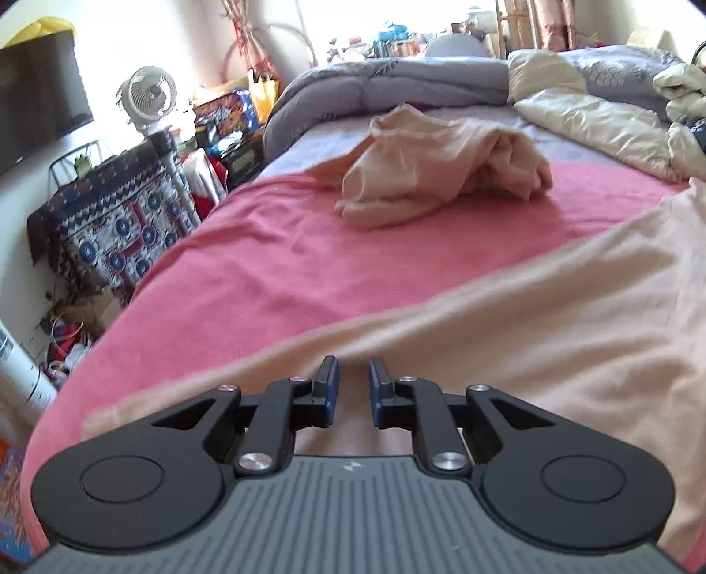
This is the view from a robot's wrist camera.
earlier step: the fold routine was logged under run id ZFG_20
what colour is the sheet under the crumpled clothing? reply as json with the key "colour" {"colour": "pink"}
Which is the more distant of the patterned cabinet at (x=119, y=220) and the surface at (x=330, y=253)? the patterned cabinet at (x=119, y=220)
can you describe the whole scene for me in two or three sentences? it's a lived-in bedroom seen from over a bed, with a long piece of beige fabric in front and another crumpled beige piece further back. bedding is piled on the far side of the bed near a bright window. on the left there's a wall-mounted screen, a fan and a patterned cloth draped over something.
The white fan at (x=148, y=94) is how far from the pink bed cover at (x=287, y=273)? 123.3 centimeters
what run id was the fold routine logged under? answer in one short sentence the fold routine was logged under run id ZFG_20.
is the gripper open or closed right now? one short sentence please the gripper is open, with a gap between its two fingertips.
